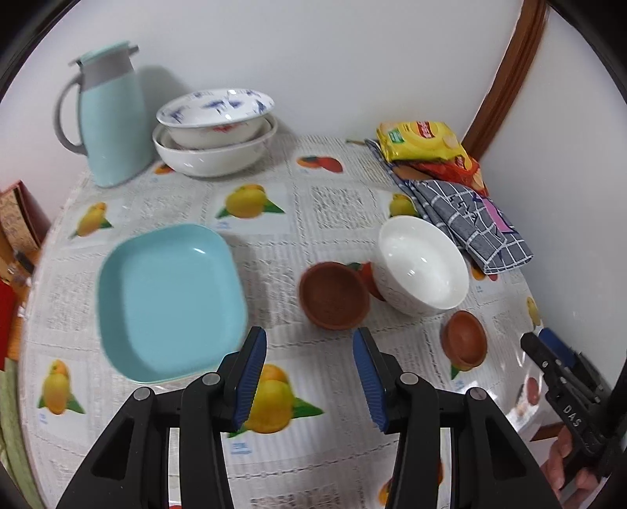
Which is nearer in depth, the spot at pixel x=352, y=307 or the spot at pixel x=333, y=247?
Of the spot at pixel x=352, y=307 and the spot at pixel x=333, y=247, the lower depth value goes to the spot at pixel x=352, y=307.
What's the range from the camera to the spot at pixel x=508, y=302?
The depth of the spot at pixel x=508, y=302 is 313 mm.
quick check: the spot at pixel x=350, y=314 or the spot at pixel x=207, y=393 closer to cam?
The spot at pixel x=350, y=314 and the spot at pixel x=207, y=393 differ in depth, and the closer of them is the spot at pixel x=207, y=393.
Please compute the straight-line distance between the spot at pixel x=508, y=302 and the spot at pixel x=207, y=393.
The segment joining the spot at pixel x=508, y=302 and the spot at pixel x=207, y=393 has a length of 453 mm.
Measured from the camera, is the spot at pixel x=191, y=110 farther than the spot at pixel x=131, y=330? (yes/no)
yes
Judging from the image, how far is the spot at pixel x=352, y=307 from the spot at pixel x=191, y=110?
The spot at pixel x=352, y=307 and the spot at pixel x=191, y=110 sit about 408 mm from each other.
